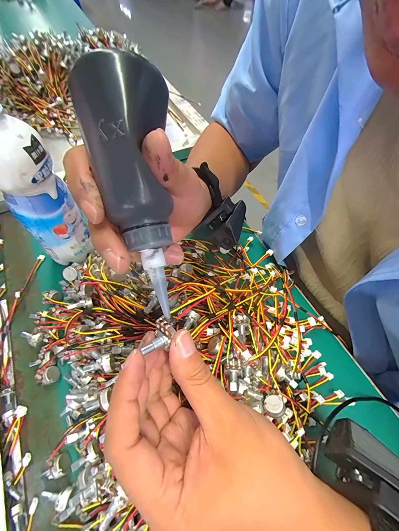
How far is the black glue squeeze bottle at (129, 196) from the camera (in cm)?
14.4
